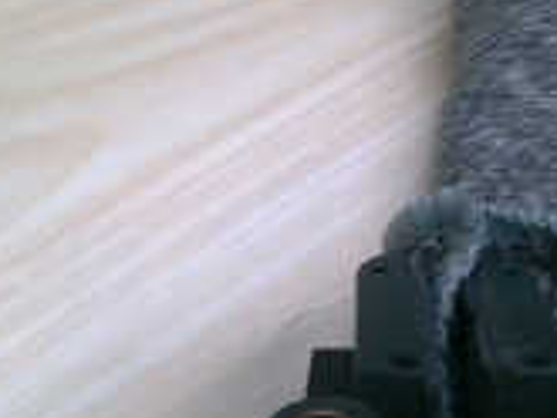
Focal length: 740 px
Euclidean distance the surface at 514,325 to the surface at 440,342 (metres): 0.014
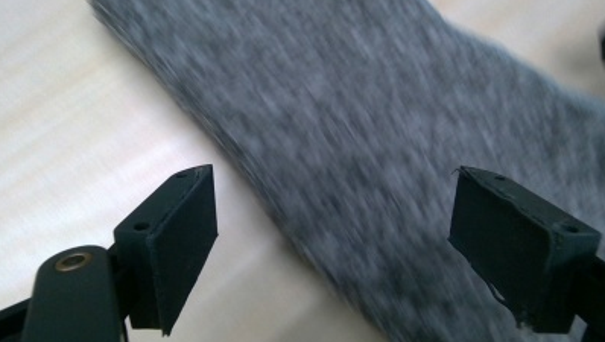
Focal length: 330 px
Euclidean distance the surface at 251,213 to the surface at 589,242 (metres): 0.104
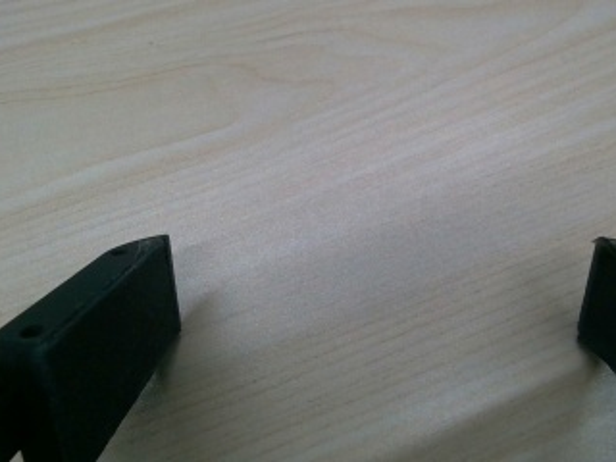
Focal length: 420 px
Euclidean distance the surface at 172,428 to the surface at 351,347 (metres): 0.042
